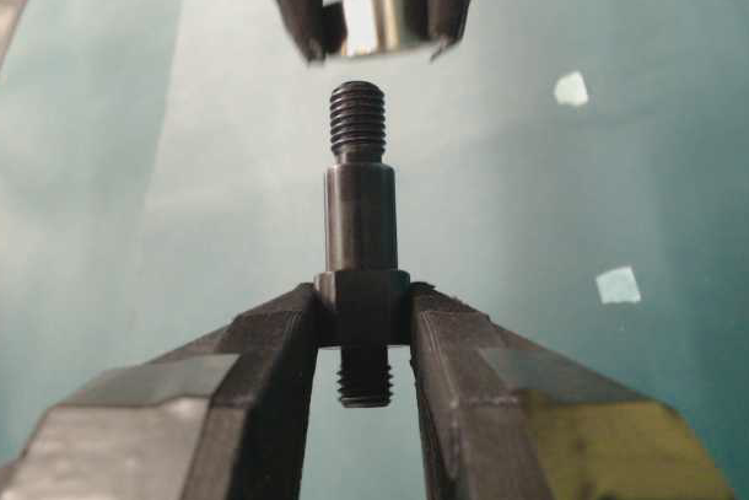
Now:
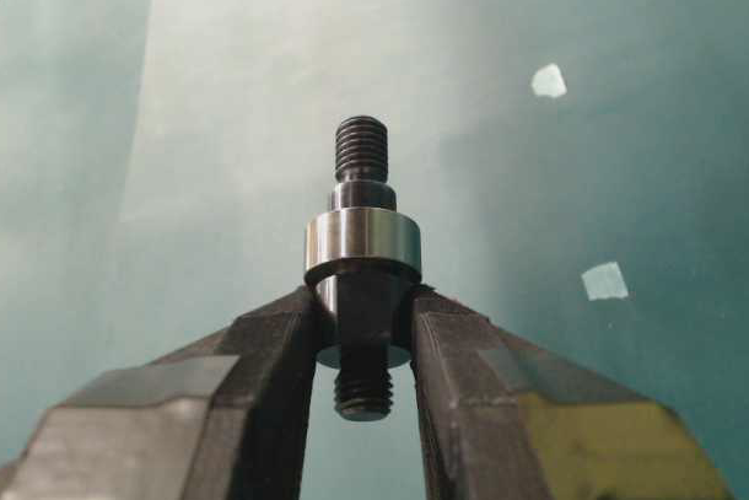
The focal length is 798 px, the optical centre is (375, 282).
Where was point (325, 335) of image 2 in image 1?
moved
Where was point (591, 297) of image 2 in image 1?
[604, 301]
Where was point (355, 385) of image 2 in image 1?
moved
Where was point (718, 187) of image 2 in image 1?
[734, 198]
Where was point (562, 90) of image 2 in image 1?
[585, 98]
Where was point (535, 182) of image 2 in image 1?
[555, 187]
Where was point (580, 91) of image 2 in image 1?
[603, 100]
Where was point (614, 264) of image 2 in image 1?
[628, 270]
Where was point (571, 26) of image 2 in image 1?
[596, 36]
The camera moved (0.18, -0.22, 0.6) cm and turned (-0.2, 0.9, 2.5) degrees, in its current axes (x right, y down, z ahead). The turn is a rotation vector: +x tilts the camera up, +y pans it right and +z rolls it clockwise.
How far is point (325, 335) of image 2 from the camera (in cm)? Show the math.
In image 1: it moved, so can't triangulate
Estimated depth: about 15.0 cm
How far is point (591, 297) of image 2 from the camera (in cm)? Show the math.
In image 1: (604, 301)
Lens distortion: small
Corrected for the turn = (604, 301) rotated by (0.2, -0.9, -2.5) degrees = (591, 288)
Disparity in y = 288 - 297 = -9 px, too small to triangulate
Estimated depth: about 20.8 cm
